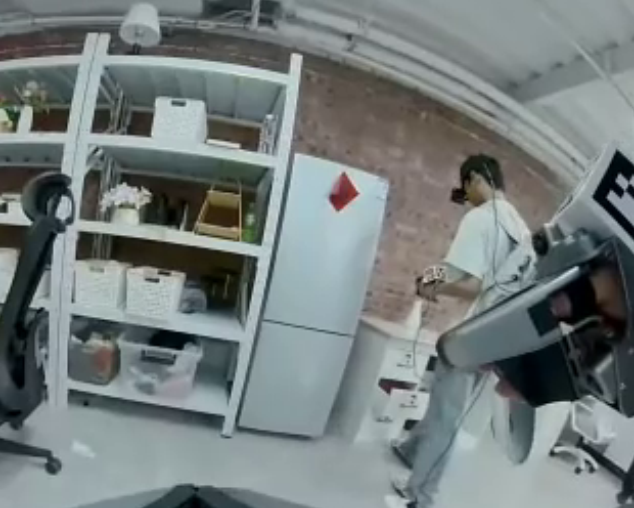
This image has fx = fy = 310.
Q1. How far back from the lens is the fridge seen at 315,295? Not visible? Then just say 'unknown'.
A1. 5.4 feet.

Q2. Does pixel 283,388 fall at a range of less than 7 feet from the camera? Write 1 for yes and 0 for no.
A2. 1

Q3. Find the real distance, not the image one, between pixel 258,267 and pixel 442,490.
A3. Straight line: 5.4 feet.

